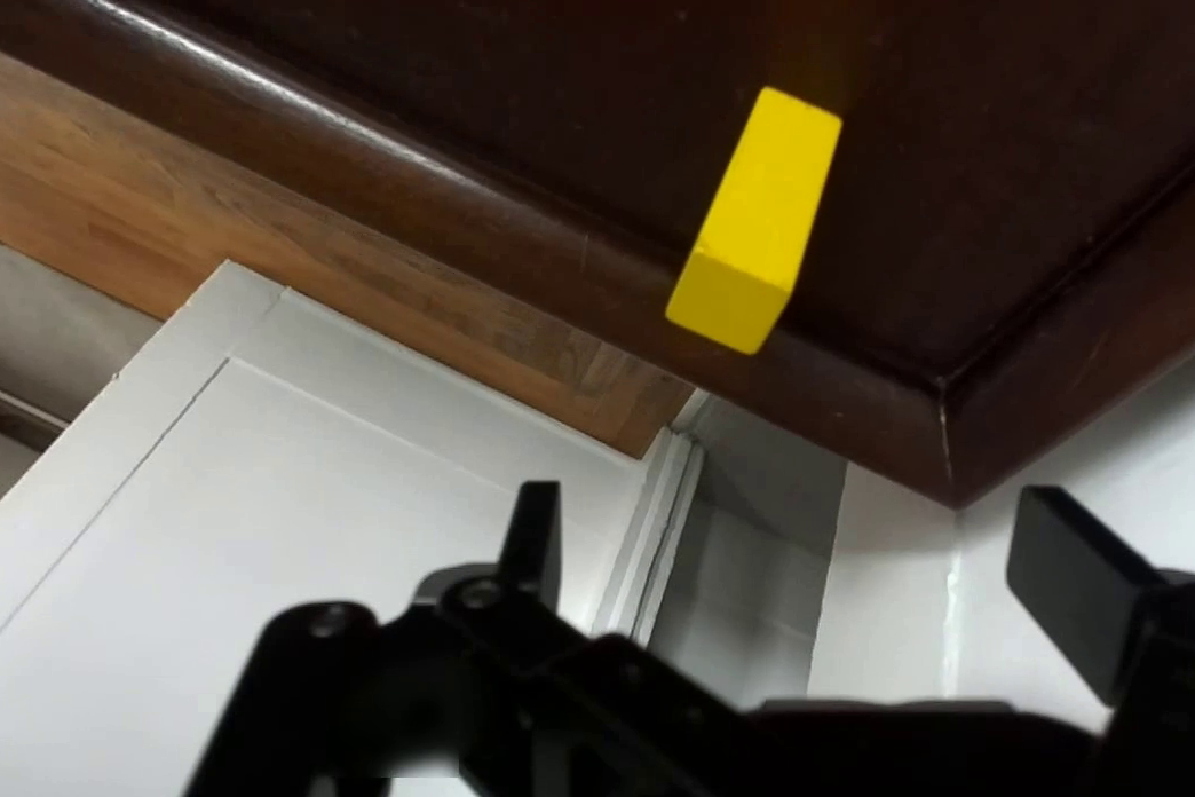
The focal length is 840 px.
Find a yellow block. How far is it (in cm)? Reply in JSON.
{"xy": [738, 276], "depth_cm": 20.7}
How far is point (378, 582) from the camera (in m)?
1.289
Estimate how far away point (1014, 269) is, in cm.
27.6
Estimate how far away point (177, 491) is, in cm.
128.4
